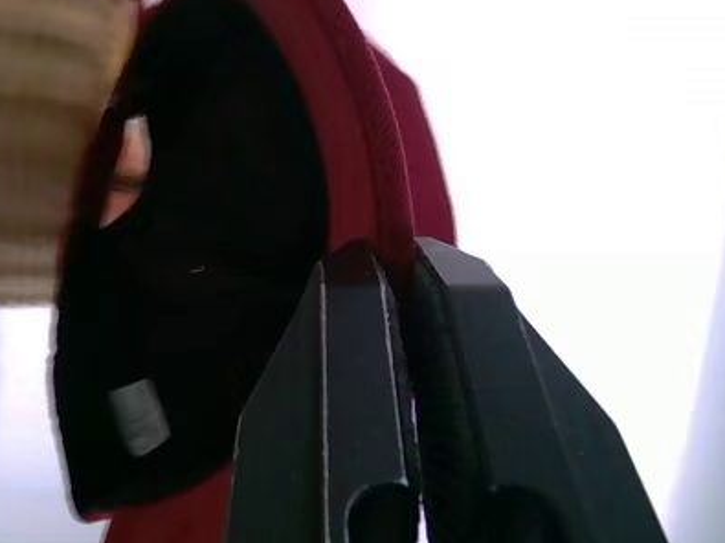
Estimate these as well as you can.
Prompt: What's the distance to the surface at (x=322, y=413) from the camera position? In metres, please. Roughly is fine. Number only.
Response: 0.07

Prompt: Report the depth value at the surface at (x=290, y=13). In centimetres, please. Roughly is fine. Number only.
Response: 11

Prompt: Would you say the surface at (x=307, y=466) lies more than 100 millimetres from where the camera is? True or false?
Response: False

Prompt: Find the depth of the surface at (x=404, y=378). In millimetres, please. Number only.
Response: 71

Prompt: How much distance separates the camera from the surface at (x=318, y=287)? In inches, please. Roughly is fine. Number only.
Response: 3

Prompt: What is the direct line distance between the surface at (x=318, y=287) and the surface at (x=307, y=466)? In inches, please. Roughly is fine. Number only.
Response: 1

